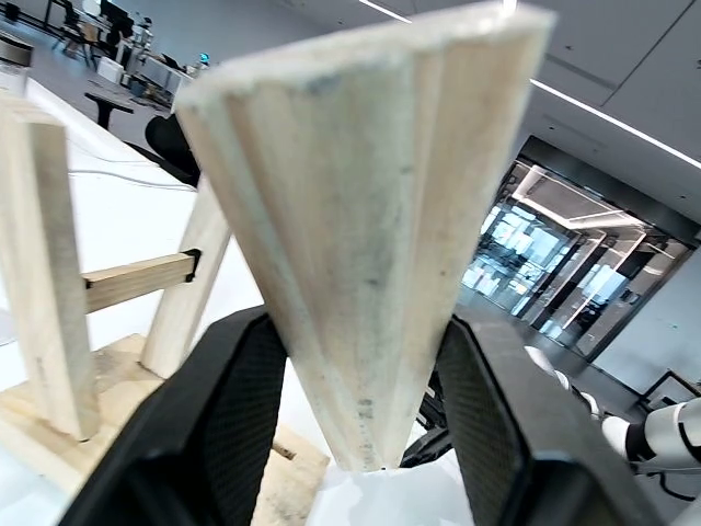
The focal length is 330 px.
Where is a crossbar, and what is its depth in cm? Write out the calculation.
Position in the image: (137, 281)
Endpoints: (140, 261), (147, 293)
Size in pixels = √((147 − 140)² + (293 − 261)²) = 33 px
Real size ≈ 2.4 cm
Depth = focal length × real size / size in pixels = 330 × 2.4 / 33 = 24.0 cm
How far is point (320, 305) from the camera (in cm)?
6.9
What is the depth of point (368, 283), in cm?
6.4
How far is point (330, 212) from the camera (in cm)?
5.5
